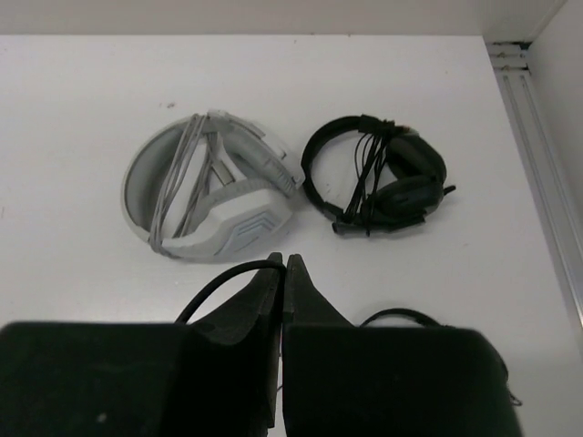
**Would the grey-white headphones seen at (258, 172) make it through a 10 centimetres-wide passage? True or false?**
false

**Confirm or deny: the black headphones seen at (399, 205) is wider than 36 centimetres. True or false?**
false

